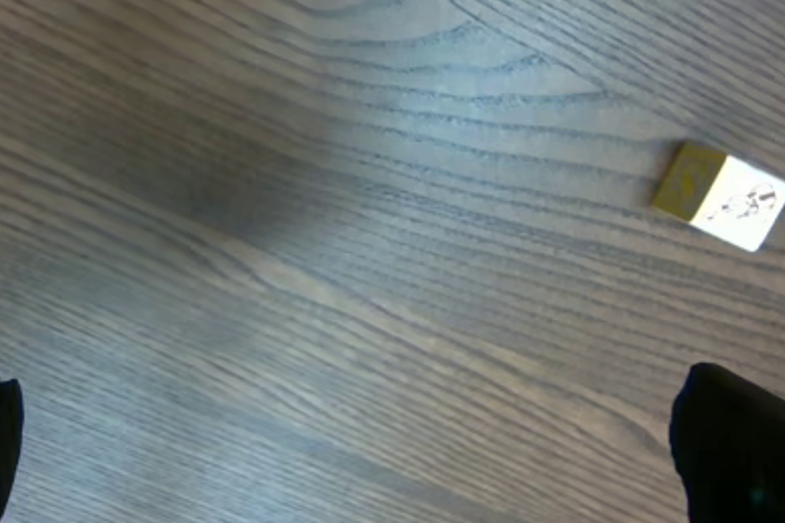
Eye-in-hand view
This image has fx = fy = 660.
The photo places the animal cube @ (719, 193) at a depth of 25.0cm.
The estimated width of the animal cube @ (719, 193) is 2.8cm.
